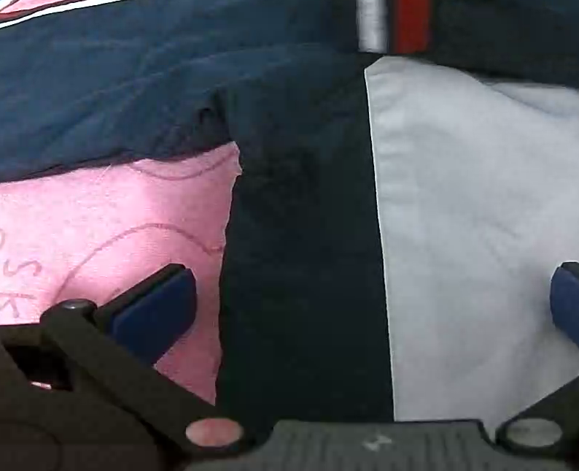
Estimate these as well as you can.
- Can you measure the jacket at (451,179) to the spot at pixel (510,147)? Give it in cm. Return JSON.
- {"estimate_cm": 2.8}
